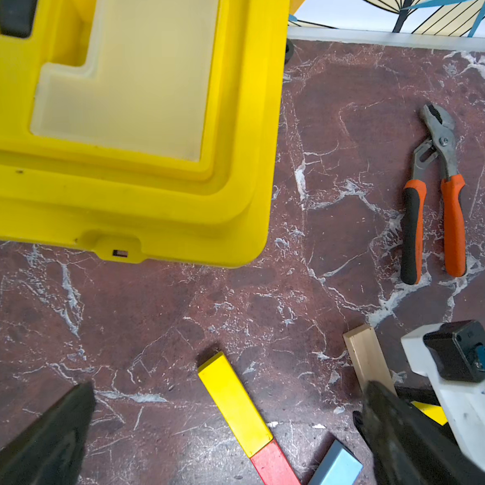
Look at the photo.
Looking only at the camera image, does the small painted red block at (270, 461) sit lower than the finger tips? yes
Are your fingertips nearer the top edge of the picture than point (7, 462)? yes
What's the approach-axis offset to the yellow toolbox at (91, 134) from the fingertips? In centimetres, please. approx. 5.6 cm
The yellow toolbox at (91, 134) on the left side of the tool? yes
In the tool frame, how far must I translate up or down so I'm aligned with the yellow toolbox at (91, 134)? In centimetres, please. up 7.3 cm
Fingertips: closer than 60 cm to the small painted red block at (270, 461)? yes
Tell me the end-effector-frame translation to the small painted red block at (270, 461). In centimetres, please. right 4.1 cm; down 21.2 cm; forward 8.4 cm
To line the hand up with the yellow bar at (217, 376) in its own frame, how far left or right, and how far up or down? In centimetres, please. left 0.9 cm; down 14.4 cm
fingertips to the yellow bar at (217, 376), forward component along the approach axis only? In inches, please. approx. 4.7 in
